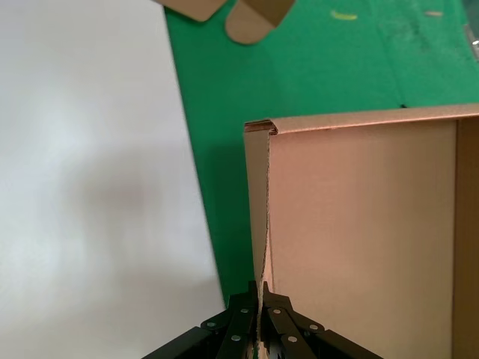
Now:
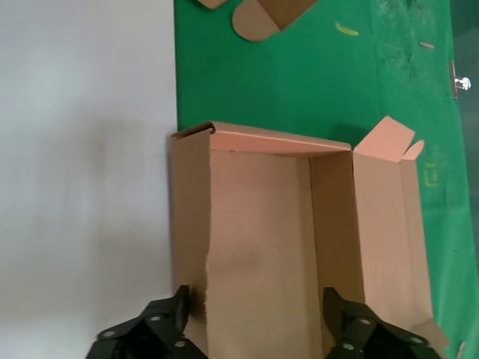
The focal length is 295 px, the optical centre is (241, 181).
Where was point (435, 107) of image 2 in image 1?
[458, 73]
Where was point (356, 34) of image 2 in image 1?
[355, 17]
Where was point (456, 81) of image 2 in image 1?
[475, 43]
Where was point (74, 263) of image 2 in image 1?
[108, 291]
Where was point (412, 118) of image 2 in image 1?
[435, 89]
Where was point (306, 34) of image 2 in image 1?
[303, 28]
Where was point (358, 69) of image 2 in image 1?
[364, 51]
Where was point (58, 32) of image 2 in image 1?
[61, 71]
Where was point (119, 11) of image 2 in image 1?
[115, 41]
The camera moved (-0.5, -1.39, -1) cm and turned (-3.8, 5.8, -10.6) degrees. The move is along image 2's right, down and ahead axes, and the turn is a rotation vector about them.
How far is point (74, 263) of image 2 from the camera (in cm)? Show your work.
Match in image 1: (108, 291)
Lens distortion: small
Without the rotation = (108, 291) rotated by (3.8, -5.8, 10.6) degrees = (56, 245)
Shift in x = 56 - 74 = -18 px
Pixels from centre = 56 - 241 = -185 px
Depth = (focal length · move right - pixels from centre · move ahead) / shift = (295 · (-0.5) - (-185) · (-1)) / (-18) = (-147.5 - 185) / (-18) = -332.5 / (-18) = 18.5 cm
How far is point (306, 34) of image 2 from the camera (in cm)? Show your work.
Match in image 1: (303, 28)
Lens distortion: small
Without the rotation = (303, 28) rotated by (3.8, -5.8, 10.6) degrees = (303, 18)
Shift in y = 18 - 34 = -16 px
Pixels from centre = 18 - 181 = -163 px
Depth = (focal length · move down - pixels from centre · move ahead) / shift = (295 · (-1.39) - (-163) · (-1)) / (-16) = (-410.05 - 163) / (-16) = -573.05 / (-16) = 35.8 cm
